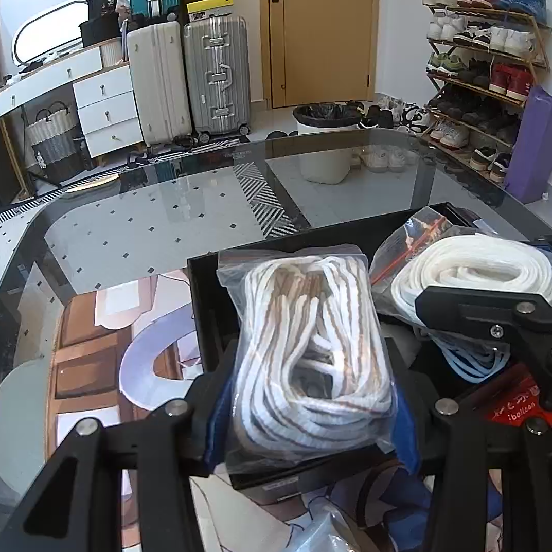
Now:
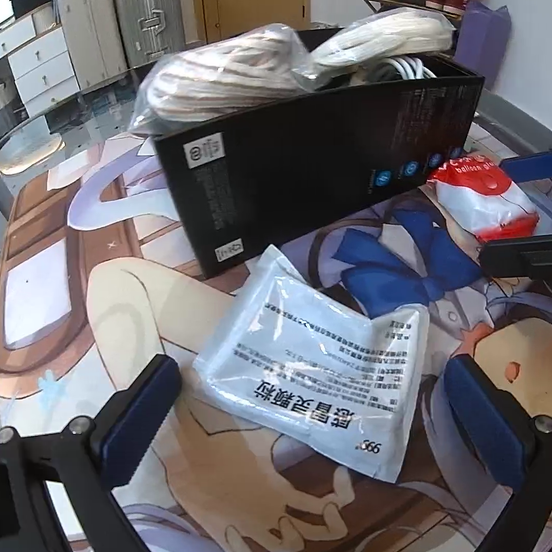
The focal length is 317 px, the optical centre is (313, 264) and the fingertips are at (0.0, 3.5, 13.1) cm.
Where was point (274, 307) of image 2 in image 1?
out of view
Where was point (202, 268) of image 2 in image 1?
[261, 494]
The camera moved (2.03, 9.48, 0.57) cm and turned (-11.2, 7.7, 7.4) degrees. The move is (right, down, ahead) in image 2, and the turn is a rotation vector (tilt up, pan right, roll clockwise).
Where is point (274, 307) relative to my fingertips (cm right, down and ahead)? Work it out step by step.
Same point in image 1: out of view, so can't triangulate
Estimated depth ~ 11.6 cm
Right of the camera = (x - centre x) * depth / focal length = (274 - 313) * 11.6 / 317 = -1.4 cm
Down from the camera = (y - centre y) * depth / focal length = (307 - 264) * 11.6 / 317 = 1.6 cm
From the fingertips = (right, down, depth) - fingertips = (-1.4, 1.6, 11.6) - (0.0, 3.5, 13.1) = (-1.4, -1.9, -1.5) cm
Between the fingers? no
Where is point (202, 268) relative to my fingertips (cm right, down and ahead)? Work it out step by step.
Same point in image 1: (261, 494)
Lens distortion: too large to triangulate
Estimated depth ~ 13.6 cm
Right of the camera ~ -5.0 cm
Down from the camera ~ 0.2 cm
From the fingertips = (right, down, depth) - fingertips = (-5.0, 0.2, 13.6) - (0.0, 3.5, 13.1) = (-5.0, -3.3, 0.5) cm
Between the fingers? no
